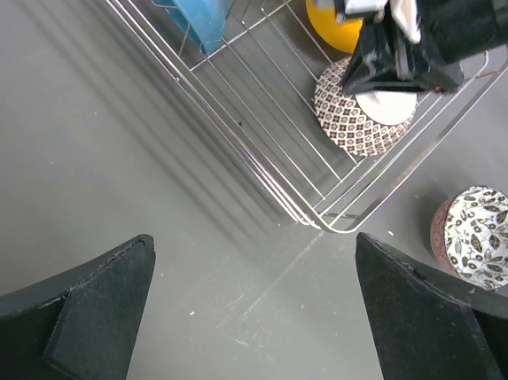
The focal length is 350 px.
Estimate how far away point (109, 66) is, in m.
0.36
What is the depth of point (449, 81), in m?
0.24
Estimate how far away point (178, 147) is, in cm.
36.7
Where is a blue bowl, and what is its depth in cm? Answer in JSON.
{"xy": [198, 6], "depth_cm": 28.5}
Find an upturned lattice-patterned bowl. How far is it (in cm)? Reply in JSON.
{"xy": [346, 126], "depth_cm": 36.4}
